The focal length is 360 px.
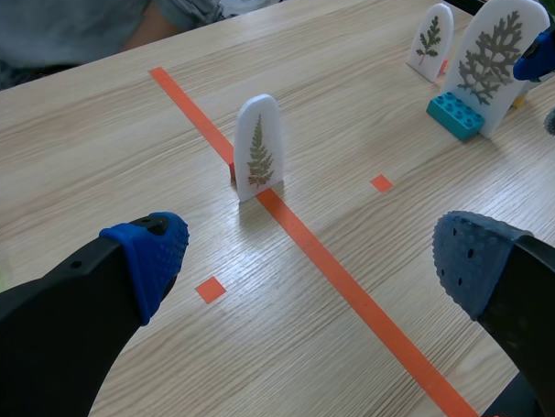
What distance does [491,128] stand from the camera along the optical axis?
0.445m

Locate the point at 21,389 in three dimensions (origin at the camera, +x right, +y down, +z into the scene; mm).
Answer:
(-45, 32, 62)

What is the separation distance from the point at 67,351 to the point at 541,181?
19.47 inches

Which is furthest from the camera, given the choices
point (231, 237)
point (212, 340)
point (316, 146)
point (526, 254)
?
point (316, 146)

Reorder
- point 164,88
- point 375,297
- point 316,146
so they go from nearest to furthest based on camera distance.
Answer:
point 375,297, point 316,146, point 164,88

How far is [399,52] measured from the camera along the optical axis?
560 mm

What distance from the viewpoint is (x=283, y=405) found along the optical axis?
26.9 centimetres

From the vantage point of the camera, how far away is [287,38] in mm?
572

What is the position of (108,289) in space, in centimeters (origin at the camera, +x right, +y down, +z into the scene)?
(-3.9, 1.9, 8.3)

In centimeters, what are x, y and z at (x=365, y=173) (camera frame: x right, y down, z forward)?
(10.1, -4.0, 41.1)

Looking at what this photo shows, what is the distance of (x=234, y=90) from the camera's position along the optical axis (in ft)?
1.604

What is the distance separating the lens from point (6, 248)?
0.338m

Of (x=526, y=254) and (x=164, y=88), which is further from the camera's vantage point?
(x=164, y=88)

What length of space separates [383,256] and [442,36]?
32.3 cm

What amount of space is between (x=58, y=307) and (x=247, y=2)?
32.40 inches

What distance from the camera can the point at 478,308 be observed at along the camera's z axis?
9.2cm

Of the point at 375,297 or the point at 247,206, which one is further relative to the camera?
the point at 247,206

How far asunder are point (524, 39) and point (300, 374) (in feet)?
1.308

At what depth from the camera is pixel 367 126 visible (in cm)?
45.7

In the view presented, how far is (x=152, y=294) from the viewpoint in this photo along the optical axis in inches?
3.87

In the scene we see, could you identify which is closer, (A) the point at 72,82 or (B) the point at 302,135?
(B) the point at 302,135

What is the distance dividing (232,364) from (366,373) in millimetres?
108

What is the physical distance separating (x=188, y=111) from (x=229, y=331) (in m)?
0.286
